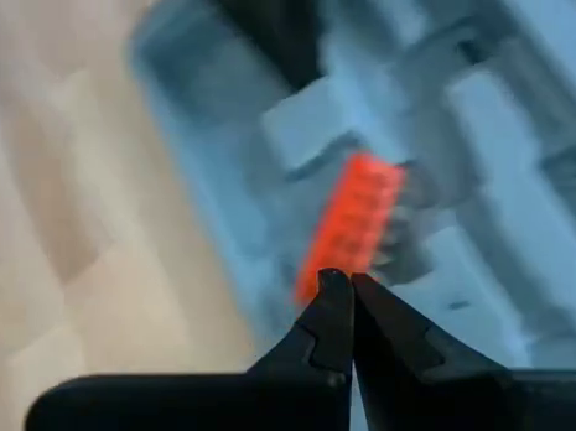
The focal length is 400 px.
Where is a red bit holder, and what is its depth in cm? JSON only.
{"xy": [348, 229], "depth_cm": 13.3}
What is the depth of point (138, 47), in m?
0.182
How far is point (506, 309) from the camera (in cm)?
12.5
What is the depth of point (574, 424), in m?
0.034
